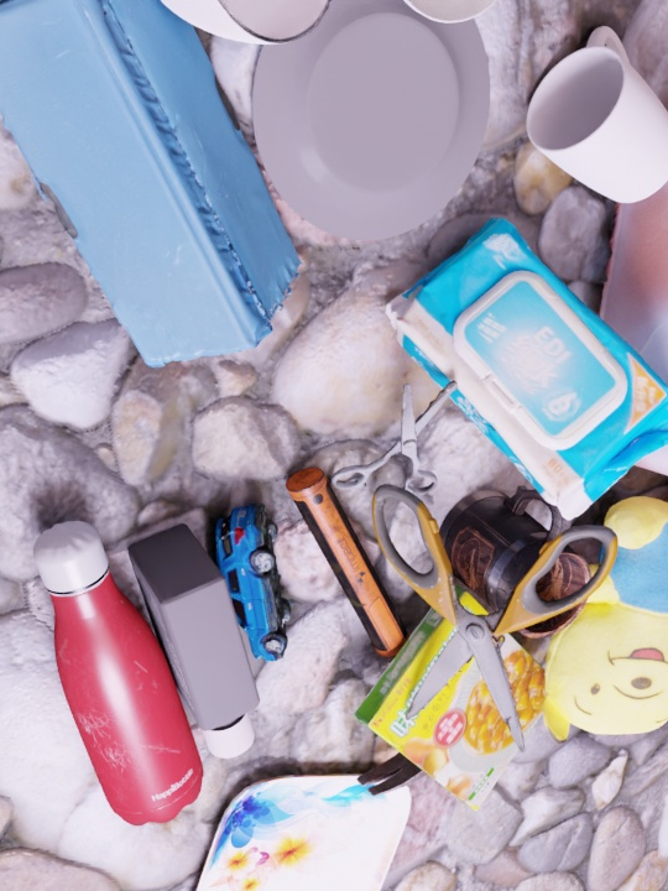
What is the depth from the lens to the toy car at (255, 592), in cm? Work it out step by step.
Opposite edges: (238, 507), (265, 661)
True span across the view ~ 11.4 cm
Span in the image = sqrt((265 - 238)**2 + (661 - 507)**2) = 156 px
Focal length ~ 1140 px
Distance from the camera = focal length * true span / span in the image = 1140 * 11.4 / 156 = 83.3 cm
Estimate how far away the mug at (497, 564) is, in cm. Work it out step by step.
Opposite edges: (453, 507), (579, 610)
True span across the view ~ 12.9 cm
Span in the image = sqrt((579 - 453)**2 + (610 - 507)**2) = 163 px
Distance from the camera = focal length * true span / span in the image = 1140 * 12.9 / 163 = 90.2 cm
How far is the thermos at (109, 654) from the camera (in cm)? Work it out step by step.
Opposite edges: (59, 523), (170, 821)
True span across the view ~ 22.0 cm
Span in the image = sqrt((170 - 59)**2 + (821 - 523)**2) = 318 px
Distance from the camera = focal length * true span / span in the image = 1140 * 22.0 / 318 = 78.9 cm
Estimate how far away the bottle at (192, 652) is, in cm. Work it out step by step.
Opposite edges: (159, 532), (246, 751)
True span across the view ~ 16.8 cm
Span in the image = sqrt((246 - 159)**2 + (751 - 532)**2) = 236 px
Distance from the camera = focal length * true span / span in the image = 1140 * 16.8 / 236 = 81.2 cm
